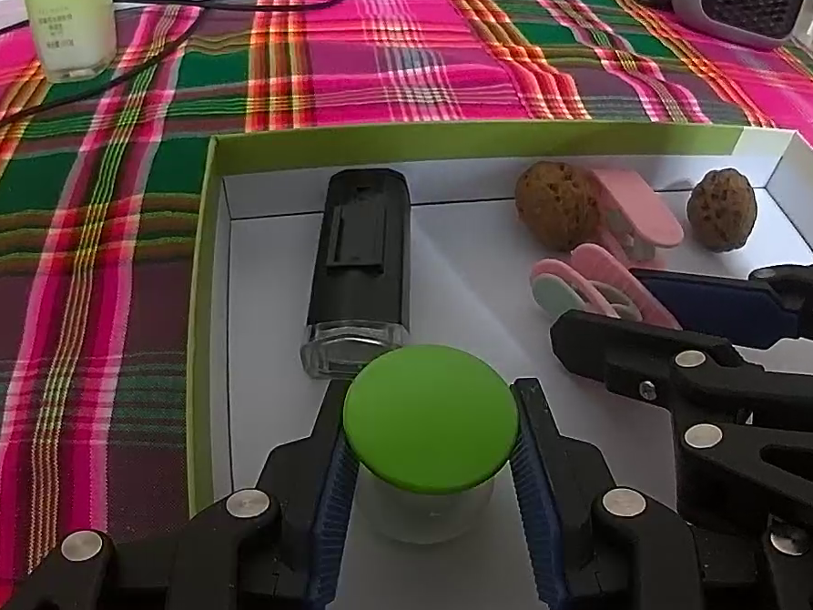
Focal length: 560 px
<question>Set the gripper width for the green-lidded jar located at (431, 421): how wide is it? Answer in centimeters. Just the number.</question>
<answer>3.1</answer>
